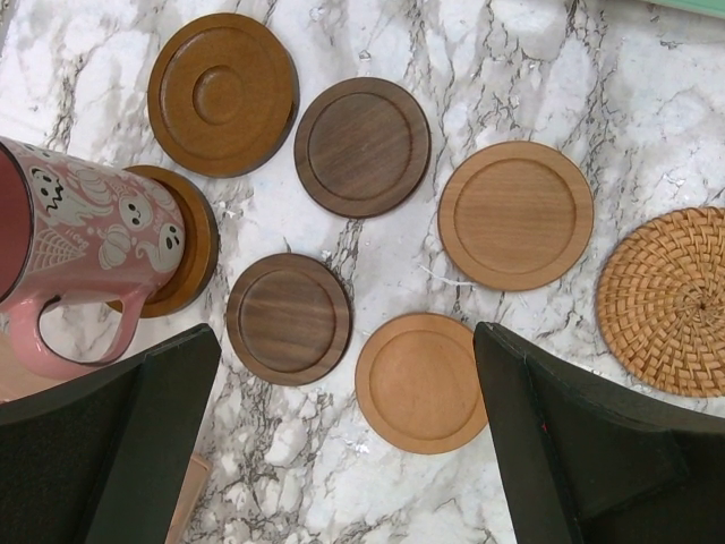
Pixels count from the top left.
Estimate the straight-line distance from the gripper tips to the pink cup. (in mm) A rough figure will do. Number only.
159
